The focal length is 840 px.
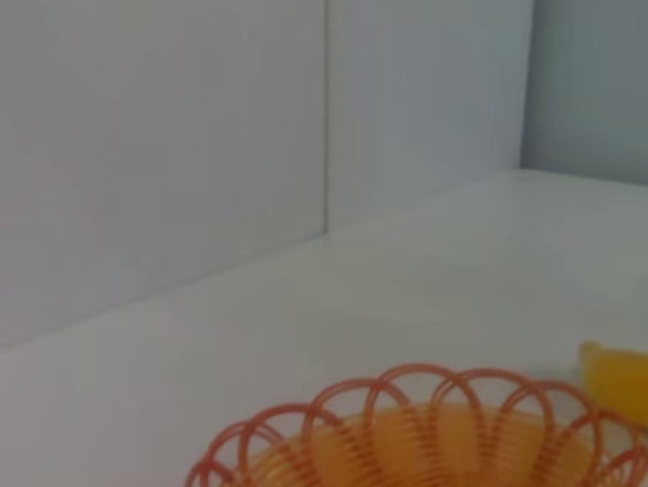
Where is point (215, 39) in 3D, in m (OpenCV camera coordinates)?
(-0.073, -0.137, 0.571)

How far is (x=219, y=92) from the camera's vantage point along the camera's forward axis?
1.915ft

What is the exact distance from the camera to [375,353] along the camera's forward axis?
49.6 cm

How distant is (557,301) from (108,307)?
0.983 feet

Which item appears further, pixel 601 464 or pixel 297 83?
pixel 297 83

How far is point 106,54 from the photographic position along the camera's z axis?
0.503 m

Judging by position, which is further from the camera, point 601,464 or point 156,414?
point 156,414

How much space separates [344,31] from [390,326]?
0.264m

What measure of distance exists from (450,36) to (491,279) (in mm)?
287

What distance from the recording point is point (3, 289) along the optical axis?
1.584 feet

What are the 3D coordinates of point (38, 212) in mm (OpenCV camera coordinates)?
(-167, -18, 489)

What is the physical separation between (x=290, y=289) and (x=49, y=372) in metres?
0.188

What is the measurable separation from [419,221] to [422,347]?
0.912 ft

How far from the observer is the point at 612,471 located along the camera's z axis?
312 millimetres

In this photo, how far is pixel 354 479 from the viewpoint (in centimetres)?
32.7

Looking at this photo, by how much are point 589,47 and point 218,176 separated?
0.501 metres

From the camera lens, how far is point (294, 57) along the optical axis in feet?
2.093

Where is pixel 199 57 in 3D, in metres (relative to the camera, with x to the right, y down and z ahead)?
(-0.082, -0.123, 0.561)

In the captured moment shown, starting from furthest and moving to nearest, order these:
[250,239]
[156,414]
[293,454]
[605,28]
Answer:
1. [605,28]
2. [250,239]
3. [156,414]
4. [293,454]

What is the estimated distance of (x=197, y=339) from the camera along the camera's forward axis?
20.17 inches

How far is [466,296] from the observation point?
1.932ft

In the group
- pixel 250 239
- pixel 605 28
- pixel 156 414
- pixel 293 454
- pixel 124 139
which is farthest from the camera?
pixel 605 28

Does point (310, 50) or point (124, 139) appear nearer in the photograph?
point (124, 139)
